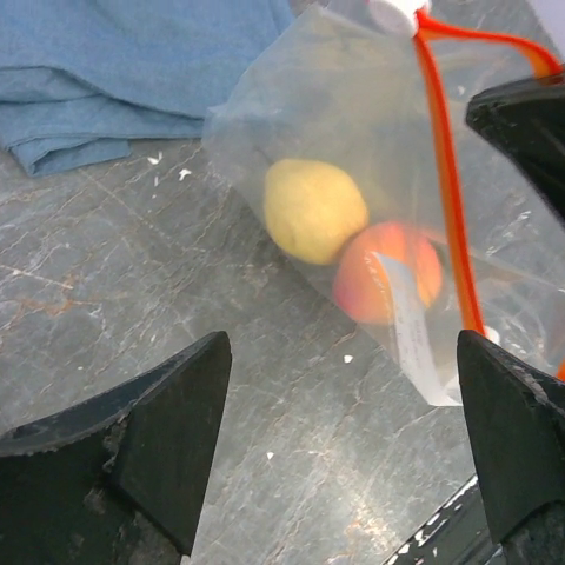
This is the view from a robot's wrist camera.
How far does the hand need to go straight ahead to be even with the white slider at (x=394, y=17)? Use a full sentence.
Looking down the gripper's axis, the fingertips are behind the white slider at (x=394, y=17) by 2.4 inches.
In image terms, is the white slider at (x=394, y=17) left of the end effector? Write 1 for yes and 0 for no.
0
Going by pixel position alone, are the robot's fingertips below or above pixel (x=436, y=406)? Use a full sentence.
In the photo, the robot's fingertips are above pixel (x=436, y=406).
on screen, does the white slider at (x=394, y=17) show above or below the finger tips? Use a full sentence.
In the 2D image, the white slider at (x=394, y=17) is above the finger tips.
